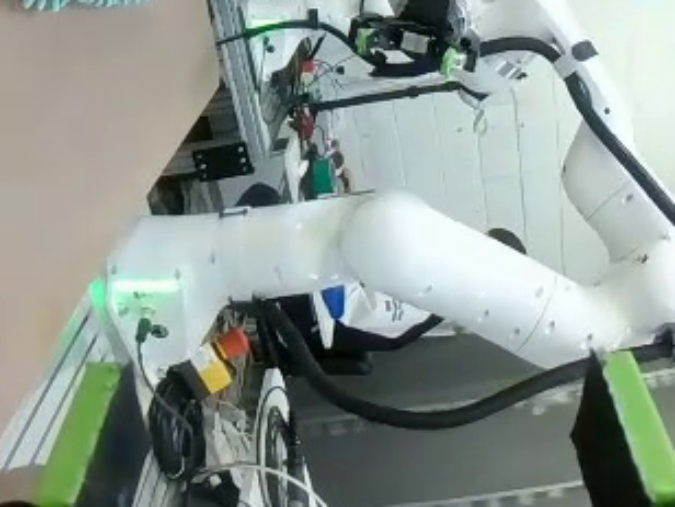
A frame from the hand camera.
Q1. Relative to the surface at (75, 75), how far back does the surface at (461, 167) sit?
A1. 10.1 feet

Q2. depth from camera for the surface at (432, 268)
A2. 2.9 feet

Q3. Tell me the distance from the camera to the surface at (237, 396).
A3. 4.0 feet

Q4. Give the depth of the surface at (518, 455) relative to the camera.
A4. 12.7 feet

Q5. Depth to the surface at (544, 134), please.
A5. 11.7 feet

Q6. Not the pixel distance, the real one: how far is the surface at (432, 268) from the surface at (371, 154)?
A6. 9.1 feet

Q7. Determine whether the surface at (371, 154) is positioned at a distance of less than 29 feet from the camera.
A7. yes

